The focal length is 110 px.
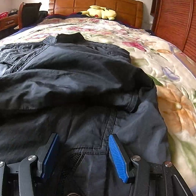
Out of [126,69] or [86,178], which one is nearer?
[86,178]

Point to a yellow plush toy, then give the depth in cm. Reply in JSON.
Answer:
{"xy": [101, 11], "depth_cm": 125.1}

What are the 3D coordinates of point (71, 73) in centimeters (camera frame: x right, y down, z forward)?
(-3.6, -3.3, 15.0)

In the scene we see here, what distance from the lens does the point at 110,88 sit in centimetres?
14.9

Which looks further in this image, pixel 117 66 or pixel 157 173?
pixel 117 66

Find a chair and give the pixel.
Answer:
[29, 11]

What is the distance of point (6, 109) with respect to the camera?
0.104 metres

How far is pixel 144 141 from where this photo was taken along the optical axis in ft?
0.377

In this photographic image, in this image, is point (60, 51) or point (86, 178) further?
point (60, 51)

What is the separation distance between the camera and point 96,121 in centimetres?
13.7

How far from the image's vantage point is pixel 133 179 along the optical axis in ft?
0.192

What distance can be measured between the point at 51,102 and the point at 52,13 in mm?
1781

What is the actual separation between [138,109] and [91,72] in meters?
0.081

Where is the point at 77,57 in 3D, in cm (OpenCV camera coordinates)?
(-2.8, -5.8, 15.5)

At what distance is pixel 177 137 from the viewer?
14.5 centimetres

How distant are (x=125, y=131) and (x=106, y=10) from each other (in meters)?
1.706

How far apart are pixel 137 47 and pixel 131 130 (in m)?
0.465

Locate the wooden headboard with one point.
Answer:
[96,1]

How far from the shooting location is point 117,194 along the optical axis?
7.3cm

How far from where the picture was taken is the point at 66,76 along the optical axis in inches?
5.71
